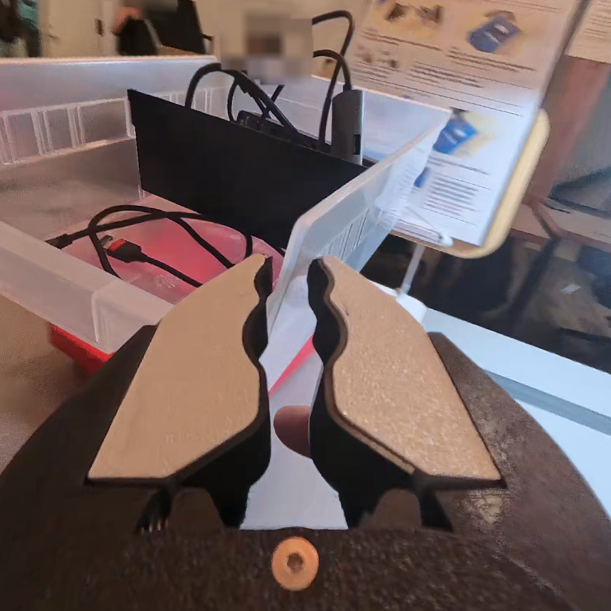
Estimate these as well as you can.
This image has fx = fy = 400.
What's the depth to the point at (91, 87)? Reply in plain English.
From where the picture was taken, the point at (91, 87) is about 24.2 cm away.
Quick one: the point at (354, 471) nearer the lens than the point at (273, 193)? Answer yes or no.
Yes.
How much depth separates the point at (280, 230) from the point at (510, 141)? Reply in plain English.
The point at (510, 141) is farther from the camera than the point at (280, 230) by 28.7 cm.
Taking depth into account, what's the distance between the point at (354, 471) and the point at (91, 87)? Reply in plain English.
As the crow flies, the point at (354, 471) to the point at (91, 87) is 28.1 cm.
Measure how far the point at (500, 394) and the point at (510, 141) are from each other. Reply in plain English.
In the real scene, the point at (500, 394) and the point at (510, 141) are separated by 58.0 cm, point to point.
